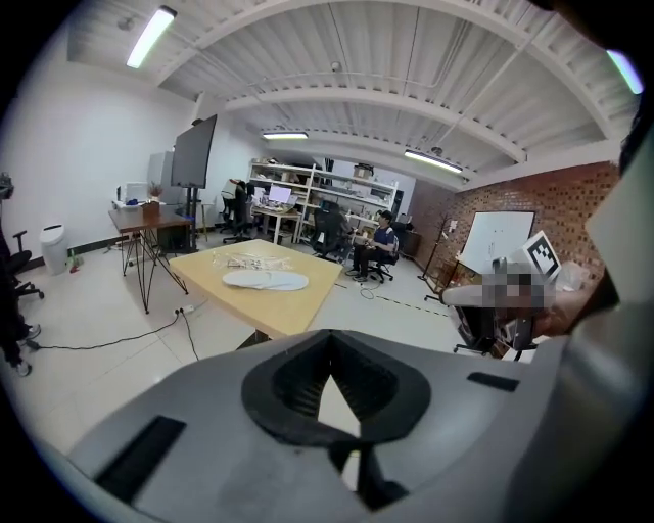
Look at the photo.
What distance is the spot at pixel column 335, row 164 from the camera at?
[A] 4 ft
[B] 9 ft
[C] 19 ft
[D] 2 ft

[C] 19 ft

Is the distance from the camera to the spot at pixel column 217, row 328 smaller than the distance from the camera to the spot at pixel column 428, row 212?
[A] No
[B] Yes

[B] Yes

Which is at a greater distance from the camera, the spot at pixel column 382, row 162 or the spot at pixel column 401, row 259?
[A] the spot at pixel column 382, row 162
[B] the spot at pixel column 401, row 259

[B] the spot at pixel column 401, row 259

How much distance lies between the spot at pixel column 401, row 259 and the spot at pixel column 351, row 117, point to point?
[A] 15 ft
[B] 82 ft
[C] 46 ft
[D] 26 ft

[A] 15 ft

Pick the nearer of the spot at pixel column 411, row 341 and the spot at pixel column 351, row 117.
[A] the spot at pixel column 351, row 117
[B] the spot at pixel column 411, row 341

[B] the spot at pixel column 411, row 341

How far off is the spot at pixel column 382, row 162 from the spot at pixel column 217, row 328?
[A] 45 ft
[B] 26 ft
[C] 15 ft
[D] 8 ft

[C] 15 ft

